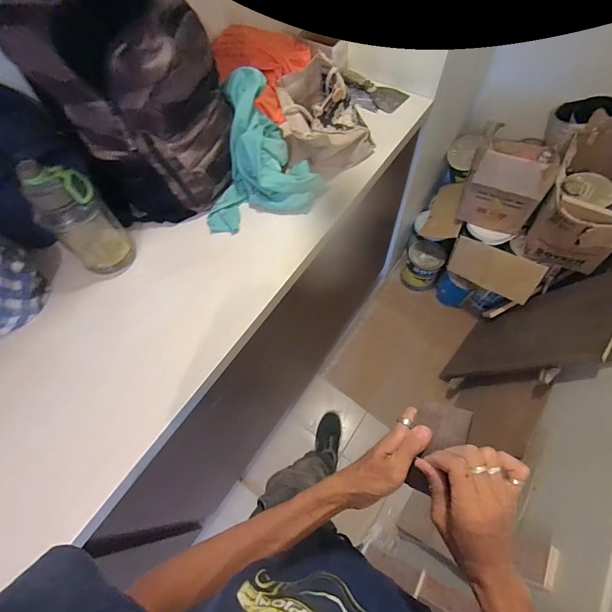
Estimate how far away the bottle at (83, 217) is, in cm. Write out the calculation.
Edges: (28, 160), (114, 274)
Real size ≈ 27.5 cm
Size in the image = √((114 − 28)² + (274 − 160)²) = 143 px
Focal length ≈ 340 px
Distance = focal length × real size ÷ size in the image = 340 × 27.5 ÷ 143 = 65.4 cm
